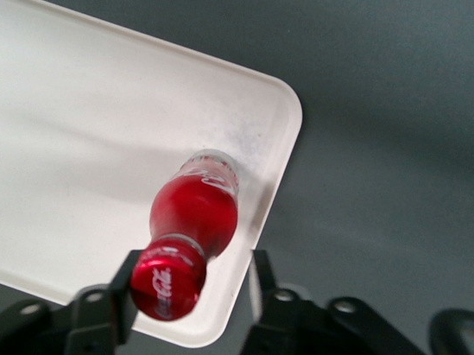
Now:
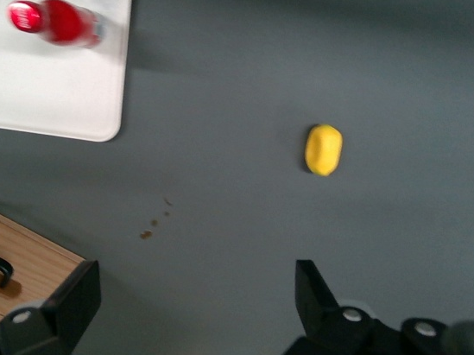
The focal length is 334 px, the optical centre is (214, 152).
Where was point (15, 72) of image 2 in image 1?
[83, 220]
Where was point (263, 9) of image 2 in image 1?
out of view
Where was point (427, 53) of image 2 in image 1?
out of view
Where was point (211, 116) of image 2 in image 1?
hidden
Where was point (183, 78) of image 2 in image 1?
[341, 274]
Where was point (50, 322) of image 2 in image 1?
on the gripper
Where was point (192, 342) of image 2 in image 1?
out of view
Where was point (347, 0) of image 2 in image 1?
out of view
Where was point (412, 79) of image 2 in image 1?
out of view
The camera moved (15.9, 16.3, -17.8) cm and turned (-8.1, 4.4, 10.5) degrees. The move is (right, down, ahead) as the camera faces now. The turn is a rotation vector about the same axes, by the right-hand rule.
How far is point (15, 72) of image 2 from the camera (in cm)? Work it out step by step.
Same point in image 1: (83, 220)
Lens distortion: small
With the camera's turn undone = (83, 220) rotated by (8.1, -4.4, -10.5) degrees = (67, 199)
Parallax in y = 199 − 72 = 127 px
Pixels from centre = 199 − 152 = 47 px
Depth = (focal length × move down − pixels from centre × move ahead) ÷ parallax = (334 × 16.3 − 47 × (-17.8)) ÷ 127 = (5444.2 − (-836.6)) ÷ 127 = 6280.8 ÷ 127 = 49.5 cm
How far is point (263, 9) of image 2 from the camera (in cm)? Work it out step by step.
Same point in image 1: out of view, so can't triangulate
Depth ≈ 49.3 cm
